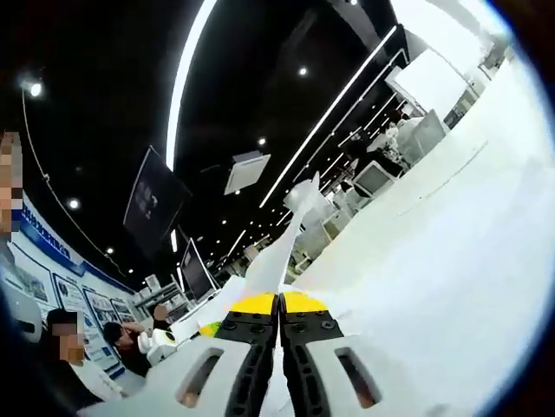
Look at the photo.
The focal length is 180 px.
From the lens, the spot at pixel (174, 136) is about 5.7 feet away.
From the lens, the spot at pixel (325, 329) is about 0.2 feet away.
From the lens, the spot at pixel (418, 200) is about 1.1 feet away.
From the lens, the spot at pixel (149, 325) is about 9.5 feet away.
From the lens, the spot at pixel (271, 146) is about 12.9 feet away.
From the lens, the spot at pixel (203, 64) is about 5.0 feet away.
